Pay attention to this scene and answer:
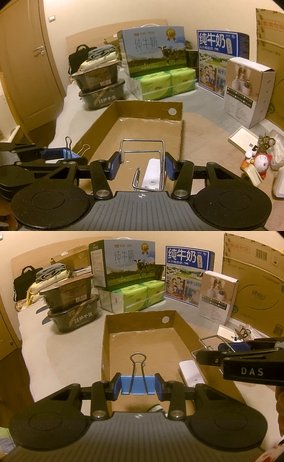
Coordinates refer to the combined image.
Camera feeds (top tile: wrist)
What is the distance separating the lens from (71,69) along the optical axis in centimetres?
122.3

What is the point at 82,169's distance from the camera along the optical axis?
0.275 feet

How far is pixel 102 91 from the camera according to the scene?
1.616 ft

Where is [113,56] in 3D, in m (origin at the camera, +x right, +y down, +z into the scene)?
(-0.238, -0.578, 1.026)

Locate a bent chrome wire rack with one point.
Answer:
[142,147]

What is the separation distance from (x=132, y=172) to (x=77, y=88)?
0.818 metres

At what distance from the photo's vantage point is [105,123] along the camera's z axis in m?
0.367

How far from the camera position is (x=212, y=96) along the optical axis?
1.594 feet

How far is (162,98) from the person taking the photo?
1.696 feet

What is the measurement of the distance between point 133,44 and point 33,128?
1.900 metres

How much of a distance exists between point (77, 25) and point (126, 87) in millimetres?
1230

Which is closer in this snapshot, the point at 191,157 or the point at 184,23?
the point at 191,157

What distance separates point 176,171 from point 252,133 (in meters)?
0.341

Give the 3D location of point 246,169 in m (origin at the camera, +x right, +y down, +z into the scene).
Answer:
(0.195, 0.087, 0.179)

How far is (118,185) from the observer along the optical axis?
0.794 ft

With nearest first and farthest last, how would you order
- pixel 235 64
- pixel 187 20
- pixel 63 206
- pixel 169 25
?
pixel 63 206 → pixel 235 64 → pixel 187 20 → pixel 169 25

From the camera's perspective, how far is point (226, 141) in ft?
0.956

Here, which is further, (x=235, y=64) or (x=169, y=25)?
(x=169, y=25)
